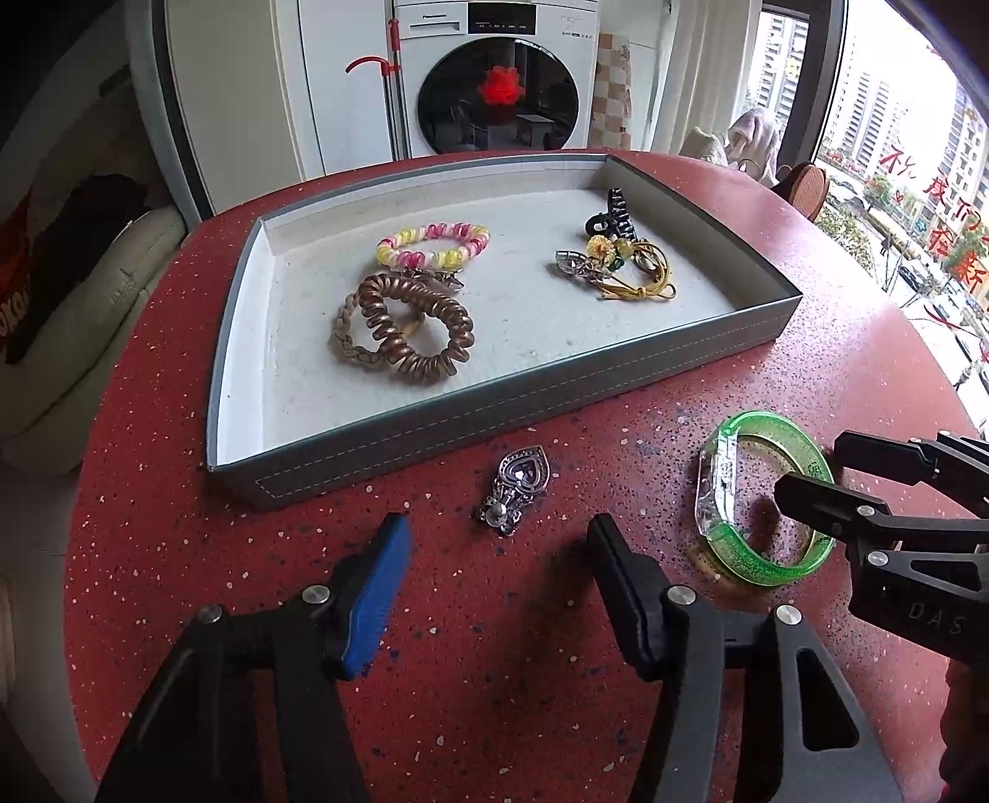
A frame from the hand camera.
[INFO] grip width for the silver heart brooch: 16 millimeters
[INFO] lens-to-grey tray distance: 141 millimeters
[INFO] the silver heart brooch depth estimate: 131 millimeters
